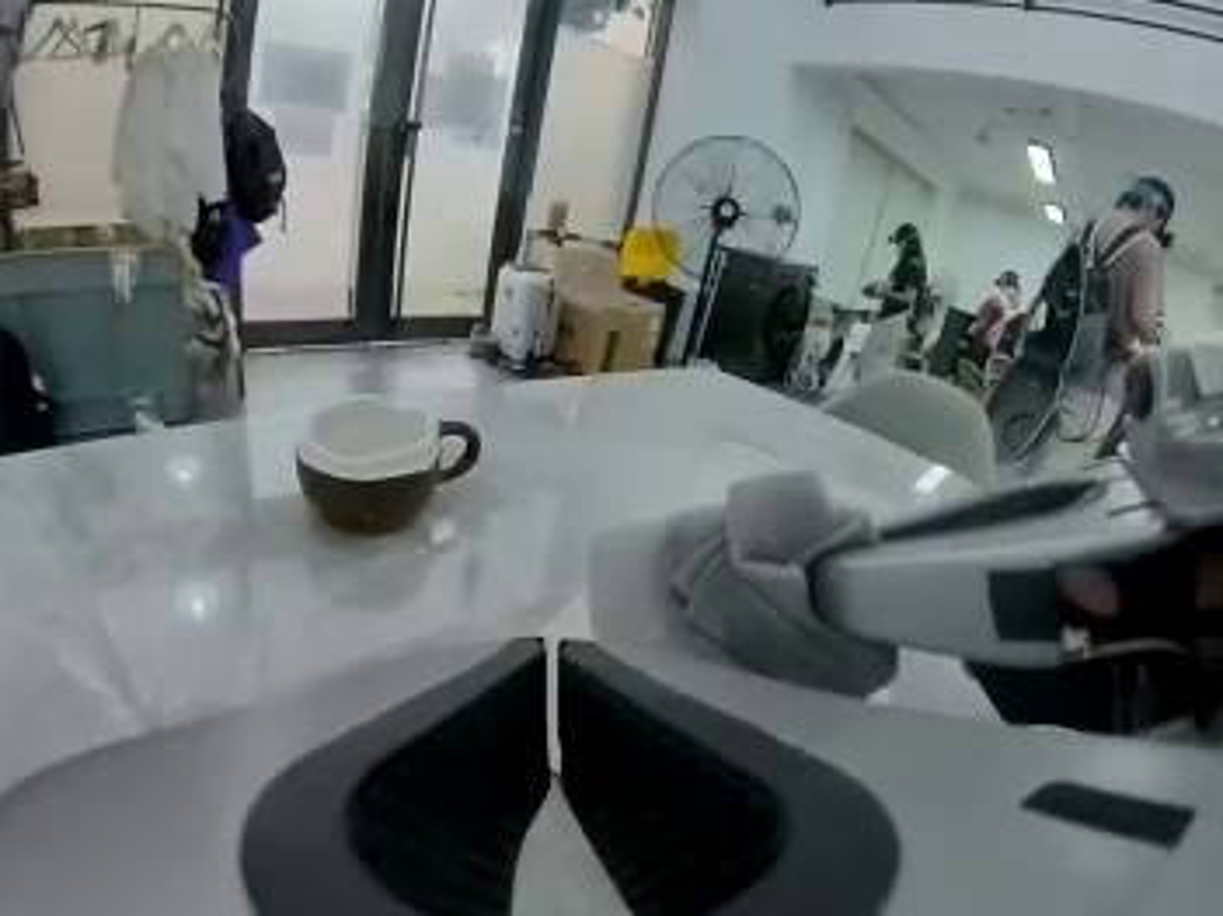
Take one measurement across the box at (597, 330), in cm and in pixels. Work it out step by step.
Physical size: about 53.4 cm
Edge pixels: (560, 324), (656, 340)
Size in pixels = sqrt((656 - 560)^2 + (340 - 324)^2) = 97 px
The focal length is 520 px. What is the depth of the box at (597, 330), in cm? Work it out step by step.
Distance from the camera = focal length * physical size / size in pixels = 520 * 53.4 / 97 = 286.3 cm
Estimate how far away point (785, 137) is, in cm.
368.4
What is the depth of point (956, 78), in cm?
268.5
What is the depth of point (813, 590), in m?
0.15
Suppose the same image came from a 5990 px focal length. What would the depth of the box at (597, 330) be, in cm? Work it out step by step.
Distance from the camera = focal length * physical size / size in pixels = 5990 * 53.4 / 97 = 3297.6 cm
